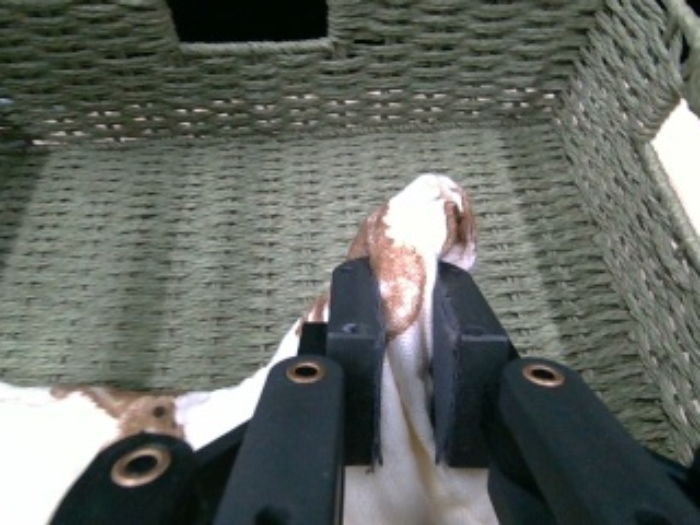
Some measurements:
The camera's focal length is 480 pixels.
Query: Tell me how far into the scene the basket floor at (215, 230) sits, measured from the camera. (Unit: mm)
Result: 275
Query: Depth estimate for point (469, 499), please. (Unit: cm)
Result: 7.9
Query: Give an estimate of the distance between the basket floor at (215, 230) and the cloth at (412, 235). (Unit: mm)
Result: 201
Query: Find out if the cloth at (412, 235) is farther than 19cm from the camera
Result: no
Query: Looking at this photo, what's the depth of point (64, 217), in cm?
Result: 27.9
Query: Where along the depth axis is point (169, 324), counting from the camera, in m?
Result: 0.244
